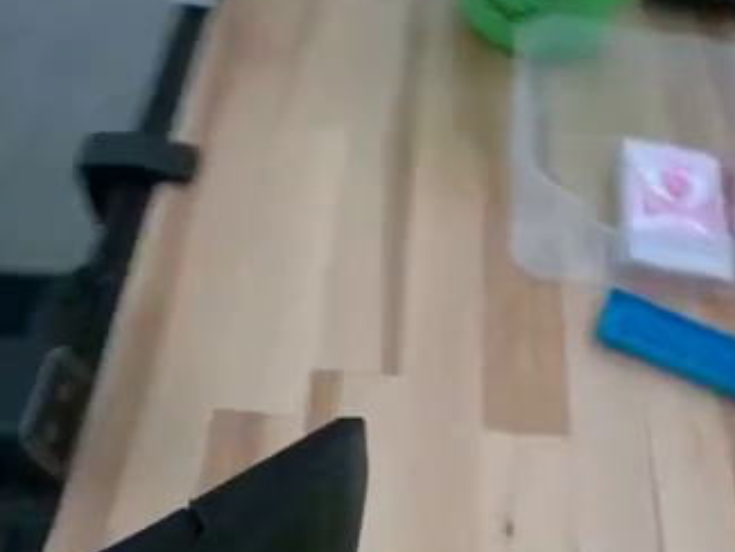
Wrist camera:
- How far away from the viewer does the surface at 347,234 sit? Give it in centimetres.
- 43.1 cm.
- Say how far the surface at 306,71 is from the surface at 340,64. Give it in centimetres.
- 2.4 cm.
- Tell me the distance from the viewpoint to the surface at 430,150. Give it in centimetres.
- 47.5 cm.
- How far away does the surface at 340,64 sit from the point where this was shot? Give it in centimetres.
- 51.5 cm.
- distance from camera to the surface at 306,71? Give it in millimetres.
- 507 mm.
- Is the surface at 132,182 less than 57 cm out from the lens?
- Yes.
